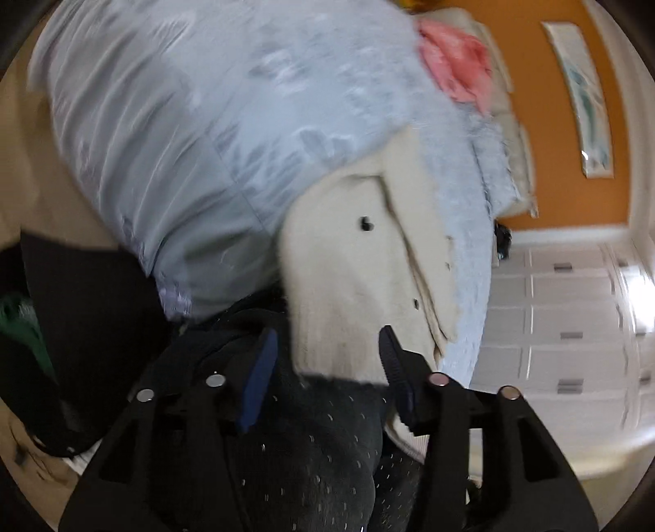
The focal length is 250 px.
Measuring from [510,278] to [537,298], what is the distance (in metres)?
0.407

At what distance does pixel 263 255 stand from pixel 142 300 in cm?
20.3

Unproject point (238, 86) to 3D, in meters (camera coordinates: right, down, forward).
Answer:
(-0.088, -0.178, 0.192)

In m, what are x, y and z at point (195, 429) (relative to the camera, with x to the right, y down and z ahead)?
(-0.035, 0.044, 0.051)

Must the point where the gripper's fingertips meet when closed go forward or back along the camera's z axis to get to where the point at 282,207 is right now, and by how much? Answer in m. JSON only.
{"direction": "forward", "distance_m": 0.107}

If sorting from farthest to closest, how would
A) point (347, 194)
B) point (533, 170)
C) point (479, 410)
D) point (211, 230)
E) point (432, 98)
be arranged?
point (533, 170) → point (432, 98) → point (347, 194) → point (211, 230) → point (479, 410)

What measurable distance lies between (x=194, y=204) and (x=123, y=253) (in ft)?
0.578

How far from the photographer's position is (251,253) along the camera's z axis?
0.244 meters

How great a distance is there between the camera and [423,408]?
0.066 metres

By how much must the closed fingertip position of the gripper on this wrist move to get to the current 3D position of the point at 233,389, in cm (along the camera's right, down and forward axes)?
(-3.0, 0.6, -5.9)

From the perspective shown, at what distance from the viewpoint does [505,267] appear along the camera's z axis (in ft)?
7.010

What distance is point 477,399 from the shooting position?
0.066m

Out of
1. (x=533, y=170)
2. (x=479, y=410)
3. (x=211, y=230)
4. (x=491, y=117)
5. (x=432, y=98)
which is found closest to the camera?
(x=479, y=410)

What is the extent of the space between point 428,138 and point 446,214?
0.728ft

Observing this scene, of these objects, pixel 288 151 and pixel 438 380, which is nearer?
pixel 438 380

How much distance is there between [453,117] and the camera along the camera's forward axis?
3.287 ft

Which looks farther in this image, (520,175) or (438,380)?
(520,175)

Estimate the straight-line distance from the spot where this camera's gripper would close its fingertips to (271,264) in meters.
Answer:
0.136

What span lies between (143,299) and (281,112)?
29.9cm

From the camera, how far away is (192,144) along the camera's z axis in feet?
0.610

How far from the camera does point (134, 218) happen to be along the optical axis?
0.779 feet

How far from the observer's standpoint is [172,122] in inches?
6.73

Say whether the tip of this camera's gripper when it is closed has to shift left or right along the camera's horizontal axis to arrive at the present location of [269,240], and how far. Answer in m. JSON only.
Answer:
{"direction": "left", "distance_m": 0.054}

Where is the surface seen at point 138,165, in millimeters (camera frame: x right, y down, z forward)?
(-197, -106, 194)

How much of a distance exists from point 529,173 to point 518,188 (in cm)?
18.9

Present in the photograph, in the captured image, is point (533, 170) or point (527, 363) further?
point (533, 170)

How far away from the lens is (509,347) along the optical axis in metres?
1.510
